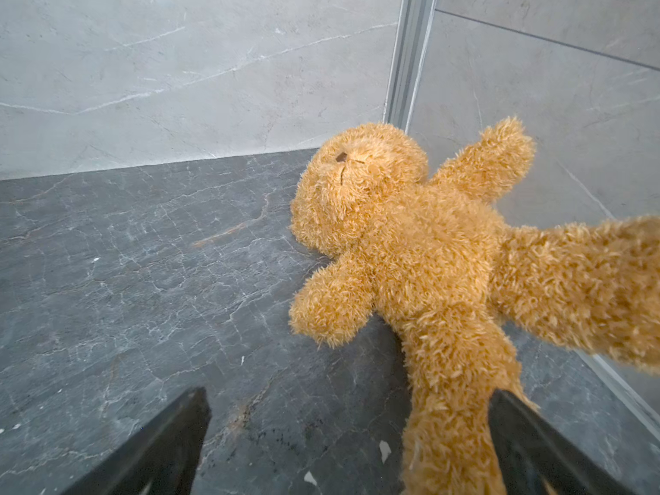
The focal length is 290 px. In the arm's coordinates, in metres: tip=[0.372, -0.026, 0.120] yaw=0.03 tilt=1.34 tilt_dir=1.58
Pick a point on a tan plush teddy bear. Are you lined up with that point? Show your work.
Tan plush teddy bear: at (659, 292)
Spot straight below the gripper: (335, 491)
Error right in the image ≈ 0.130 m
Error up in the image ≈ 0.041 m
Image right, in the arm's axes = (cos(yaw), sin(yaw)) = (cos(0.03), sin(0.03)) = (1.000, 0.030)
Image up, in the arm's axes = (-sin(yaw), cos(yaw)) = (-0.030, 1.000)
Move = error right × image right + error up × image up = 0.130 × (1.000, 0.030) + 0.041 × (-0.030, 1.000) = (0.129, 0.045) m
Goal = tip + move = (0.372, -0.026) + (0.129, 0.045) = (0.501, 0.019) m
Distance to move = √(0.129² + 0.045²) = 0.137 m
Lined up (within 0.02 m)? 0.137 ≥ 0.02, so no
